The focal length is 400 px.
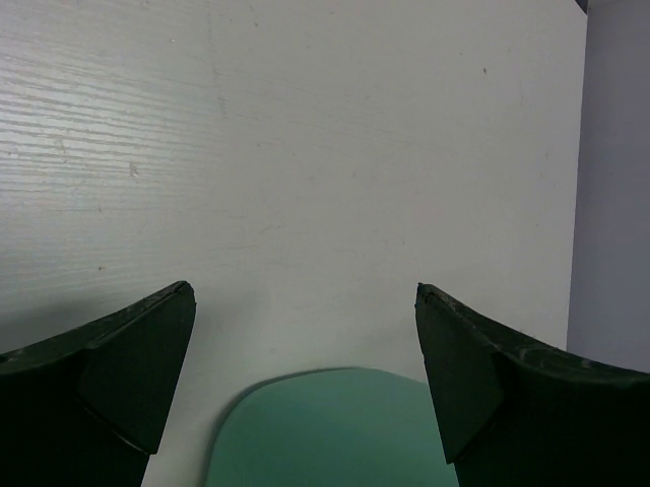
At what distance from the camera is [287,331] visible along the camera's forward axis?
0.28 metres

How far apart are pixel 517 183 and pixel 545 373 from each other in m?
0.53

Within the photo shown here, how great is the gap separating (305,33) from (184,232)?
0.16 meters

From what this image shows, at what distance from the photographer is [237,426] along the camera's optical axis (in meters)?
0.23

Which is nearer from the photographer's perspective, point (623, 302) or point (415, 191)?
point (415, 191)

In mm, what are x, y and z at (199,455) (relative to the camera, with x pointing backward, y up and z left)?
(-238, -125, 71)

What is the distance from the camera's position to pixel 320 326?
0.30 m

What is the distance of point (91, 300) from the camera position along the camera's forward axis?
0.19 m

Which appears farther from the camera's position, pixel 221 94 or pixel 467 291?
pixel 467 291

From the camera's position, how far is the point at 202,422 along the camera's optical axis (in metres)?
0.24

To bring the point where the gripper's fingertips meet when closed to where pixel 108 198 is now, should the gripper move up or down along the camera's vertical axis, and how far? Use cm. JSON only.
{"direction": "up", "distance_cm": 4.1}

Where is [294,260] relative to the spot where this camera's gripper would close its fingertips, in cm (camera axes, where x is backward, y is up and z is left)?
(-12.7, 0.8, 1.1)

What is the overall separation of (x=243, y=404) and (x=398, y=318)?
0.17 m

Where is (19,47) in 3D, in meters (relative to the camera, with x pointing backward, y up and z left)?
(-0.165, 0.084, 0.125)

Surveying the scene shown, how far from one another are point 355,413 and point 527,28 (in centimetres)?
54.3

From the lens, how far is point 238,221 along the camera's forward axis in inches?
9.60

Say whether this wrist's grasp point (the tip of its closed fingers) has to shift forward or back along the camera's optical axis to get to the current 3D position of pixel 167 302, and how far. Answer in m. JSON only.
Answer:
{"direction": "back", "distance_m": 0.026}

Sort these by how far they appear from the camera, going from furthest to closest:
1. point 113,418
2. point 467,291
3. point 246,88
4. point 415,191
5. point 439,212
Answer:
point 467,291 → point 439,212 → point 415,191 → point 246,88 → point 113,418

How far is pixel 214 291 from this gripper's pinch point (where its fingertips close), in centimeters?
10.4

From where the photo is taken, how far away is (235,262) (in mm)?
244

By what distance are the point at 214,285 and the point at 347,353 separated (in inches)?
5.39

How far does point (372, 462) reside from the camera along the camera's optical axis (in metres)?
0.18

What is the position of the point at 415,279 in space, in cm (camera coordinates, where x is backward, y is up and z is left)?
(-38.2, -3.1, -9.4)

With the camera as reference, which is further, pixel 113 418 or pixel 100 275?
pixel 100 275

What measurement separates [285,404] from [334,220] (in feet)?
0.44

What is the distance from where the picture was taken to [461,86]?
0.41m

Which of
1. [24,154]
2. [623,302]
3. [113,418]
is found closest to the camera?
[113,418]
